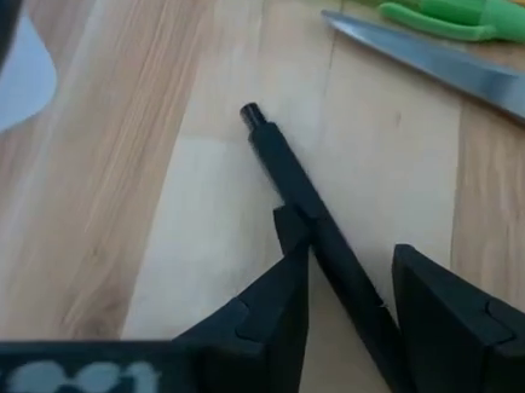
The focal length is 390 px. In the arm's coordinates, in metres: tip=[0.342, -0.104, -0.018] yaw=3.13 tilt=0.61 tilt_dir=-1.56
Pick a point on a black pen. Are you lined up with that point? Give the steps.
Black pen: pixel (311, 225)
Going straight down, the gripper lands at: (356, 268)
Error right in the image ≈ -0.012 m
Error up in the image ≈ 0.010 m
Image right, in the arm's axes = (cos(yaw), sin(yaw)) = (cos(3.13), sin(3.13)) = (-1.000, 0.012)
Image up, in the arm's axes = (-sin(yaw), cos(yaw)) = (-0.012, -1.000)
Move = error right × image right + error up × image up = -0.012 × (-1.000, 0.012) + 0.010 × (-0.012, -1.000) = (0.012, -0.010) m
Target = tip + move = (0.342, -0.104) + (0.012, -0.010) = (0.354, -0.114) m
Length of the move = √(0.012² + (-0.010)²) = 0.016 m
Lined up (within 0.02 m)? 0.016 < 0.02, so yes
